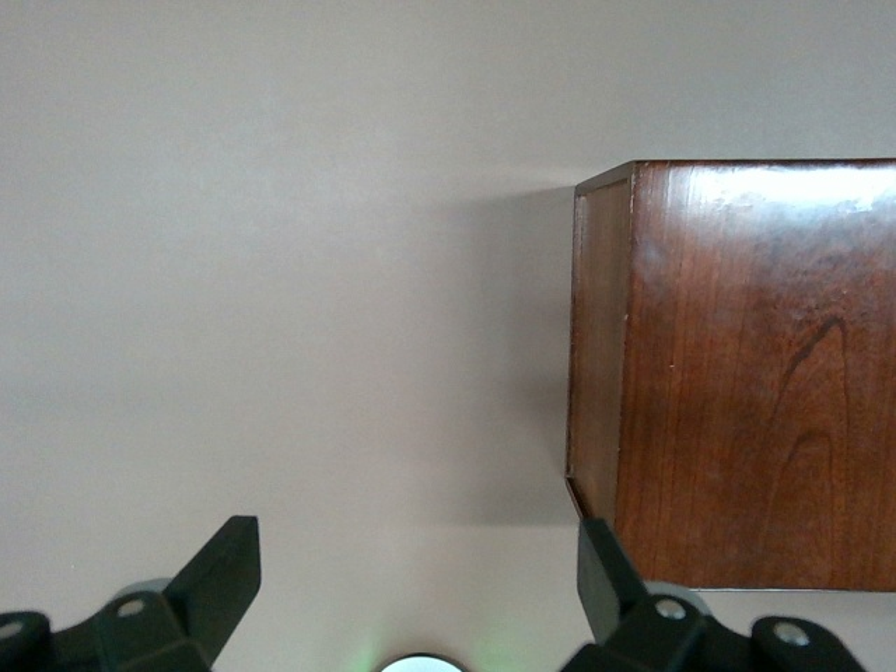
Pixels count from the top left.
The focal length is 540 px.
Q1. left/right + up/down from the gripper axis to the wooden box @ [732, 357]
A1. 22.3 centimeters right; 2.9 centimeters up

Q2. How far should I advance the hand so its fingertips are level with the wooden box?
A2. 25.0 centimeters

